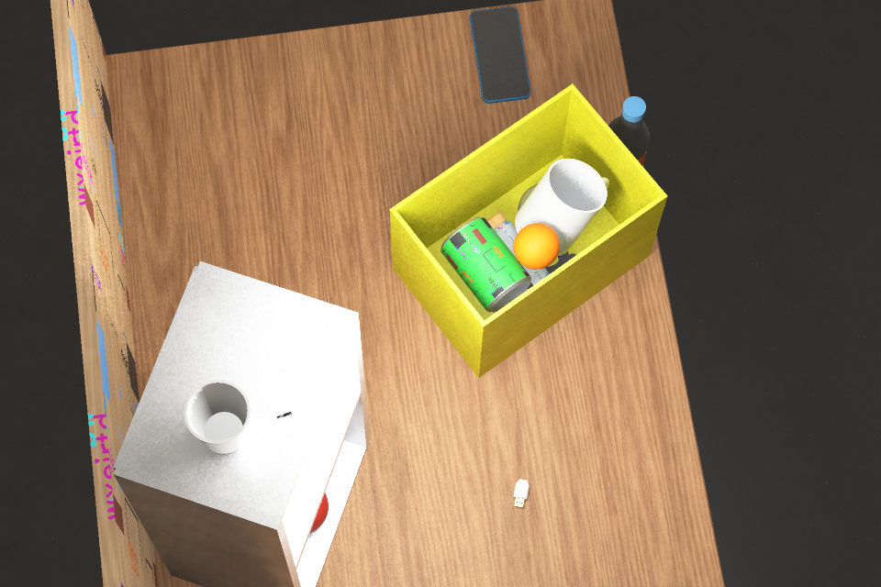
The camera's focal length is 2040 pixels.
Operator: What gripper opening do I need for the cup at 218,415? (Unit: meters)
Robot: 0.07 meters
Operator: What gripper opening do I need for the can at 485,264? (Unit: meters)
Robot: 0.07 meters
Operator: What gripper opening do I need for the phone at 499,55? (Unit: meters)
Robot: 0.07 meters
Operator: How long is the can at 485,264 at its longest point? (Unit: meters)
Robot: 0.12 meters
